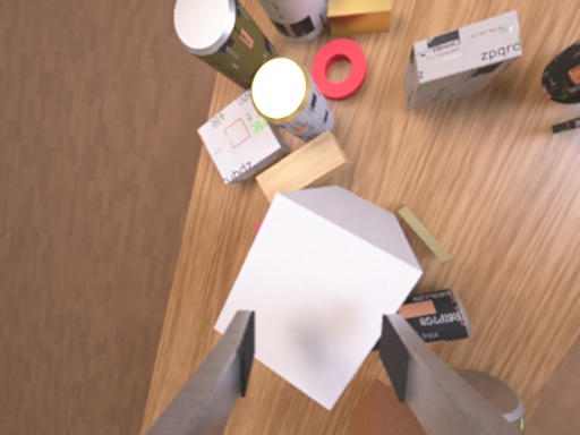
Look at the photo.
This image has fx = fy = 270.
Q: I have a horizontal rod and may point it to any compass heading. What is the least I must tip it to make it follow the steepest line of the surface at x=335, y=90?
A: 1 deg
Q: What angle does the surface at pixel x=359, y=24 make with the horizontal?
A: 90 deg
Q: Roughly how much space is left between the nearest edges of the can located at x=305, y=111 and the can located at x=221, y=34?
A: 50 millimetres
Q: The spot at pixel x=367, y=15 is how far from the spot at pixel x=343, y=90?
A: 72 millimetres
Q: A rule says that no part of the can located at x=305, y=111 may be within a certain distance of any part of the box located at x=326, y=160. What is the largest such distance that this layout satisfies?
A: 6 millimetres
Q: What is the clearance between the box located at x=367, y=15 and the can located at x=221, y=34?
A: 71 millimetres
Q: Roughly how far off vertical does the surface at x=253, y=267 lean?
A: 90 deg
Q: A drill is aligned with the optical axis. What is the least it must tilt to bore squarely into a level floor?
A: 19 deg
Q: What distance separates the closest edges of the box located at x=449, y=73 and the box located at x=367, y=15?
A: 58 millimetres
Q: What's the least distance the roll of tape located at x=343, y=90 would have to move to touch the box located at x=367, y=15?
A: 12 millimetres
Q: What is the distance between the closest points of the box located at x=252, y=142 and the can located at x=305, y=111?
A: 19 millimetres
